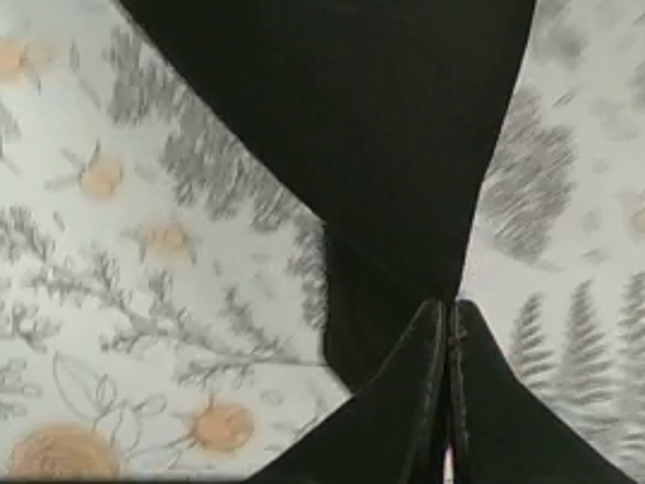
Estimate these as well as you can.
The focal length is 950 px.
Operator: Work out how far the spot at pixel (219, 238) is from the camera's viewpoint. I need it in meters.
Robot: 0.318m
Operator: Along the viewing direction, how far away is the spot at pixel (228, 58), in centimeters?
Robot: 28.9cm
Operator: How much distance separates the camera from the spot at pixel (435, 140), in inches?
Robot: 11.4in
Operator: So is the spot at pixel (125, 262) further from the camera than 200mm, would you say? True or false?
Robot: true
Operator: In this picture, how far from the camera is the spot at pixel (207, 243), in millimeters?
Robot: 318mm
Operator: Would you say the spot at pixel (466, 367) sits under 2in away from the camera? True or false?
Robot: false
